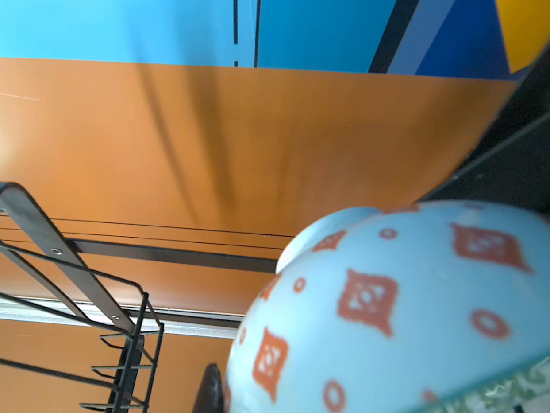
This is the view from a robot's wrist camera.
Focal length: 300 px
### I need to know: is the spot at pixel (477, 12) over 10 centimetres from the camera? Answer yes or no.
yes

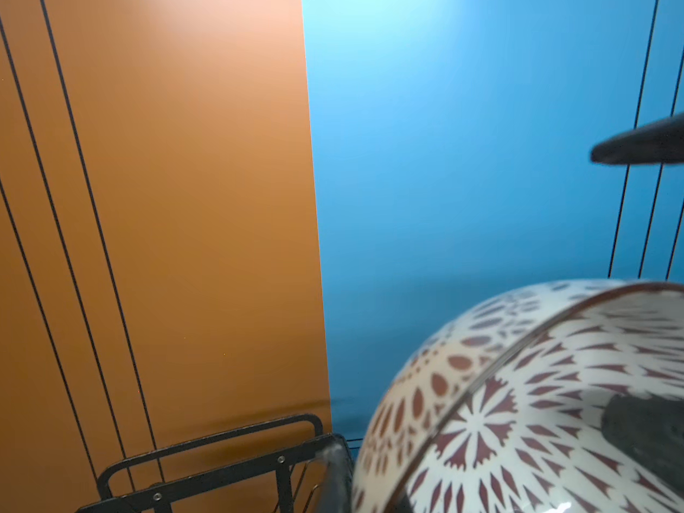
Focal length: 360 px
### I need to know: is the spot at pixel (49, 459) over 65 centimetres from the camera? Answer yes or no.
no

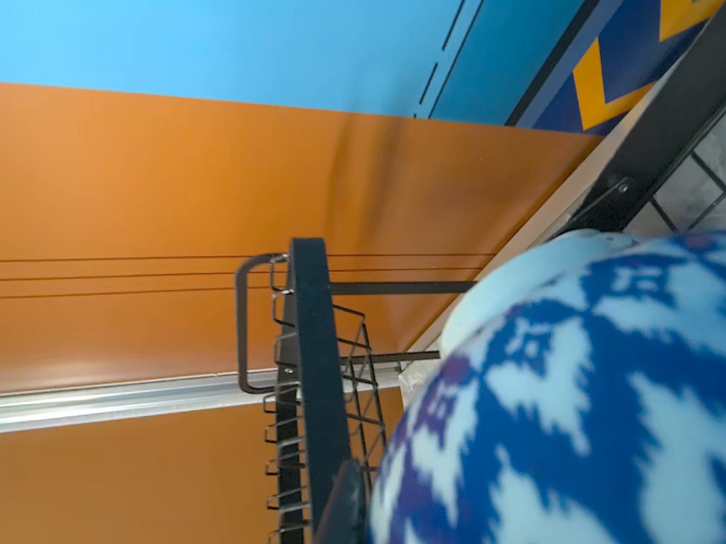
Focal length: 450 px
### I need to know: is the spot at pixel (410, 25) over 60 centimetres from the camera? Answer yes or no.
no

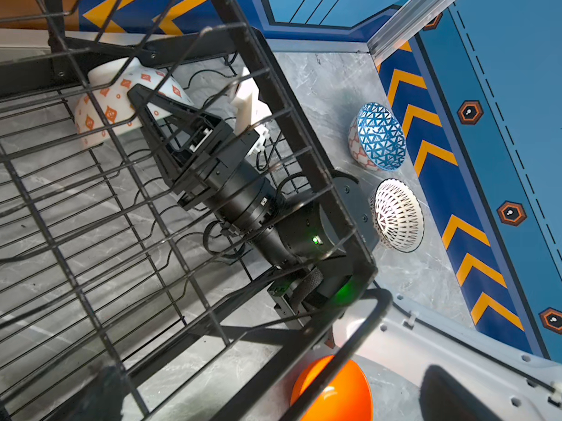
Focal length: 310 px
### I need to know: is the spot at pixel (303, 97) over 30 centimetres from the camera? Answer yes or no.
yes

